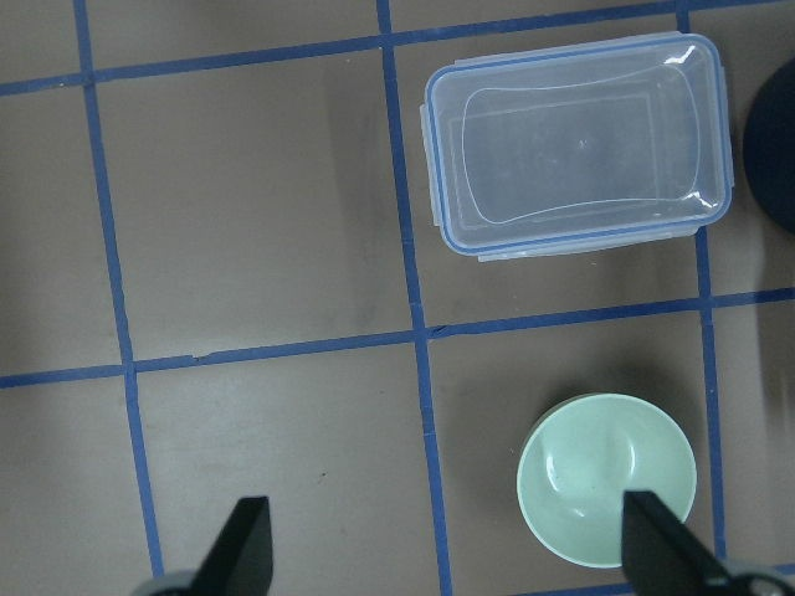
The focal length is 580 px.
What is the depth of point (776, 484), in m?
0.489
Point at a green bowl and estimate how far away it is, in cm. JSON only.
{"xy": [598, 446], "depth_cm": 48.1}
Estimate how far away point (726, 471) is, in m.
0.489
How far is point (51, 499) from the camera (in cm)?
49.4
